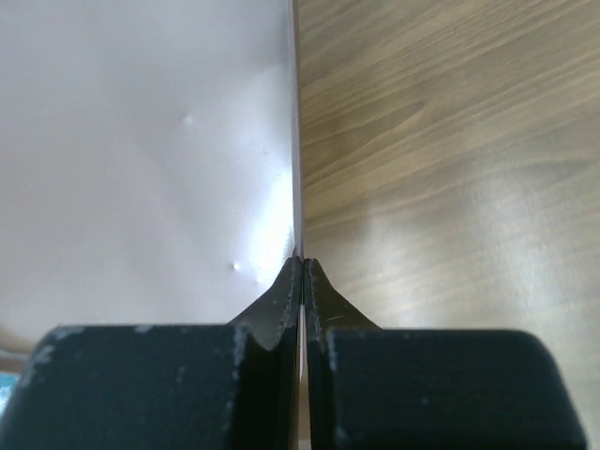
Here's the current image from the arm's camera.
Between pixel <459, 246> and pixel <568, 38>, what's the distance? Answer in centimeters. A rough figure will do. Answer in a sentence. -> Taking depth into account, pixel <459, 246> and pixel <568, 38> are 13 cm apart.
Between pixel <575, 362> and pixel <520, 47>, what's the distance? Answer in centimeters. A rough figure will do. Answer in a sentence. -> Taking depth into account, pixel <575, 362> and pixel <520, 47> are 20 cm apart.
Between pixel <501, 238> and pixel <400, 37>, what's the distance? Answer in centimeters. A rough figure will do. Answer in a sentence. -> Taking depth into account, pixel <501, 238> and pixel <400, 37> are 14 cm apart.
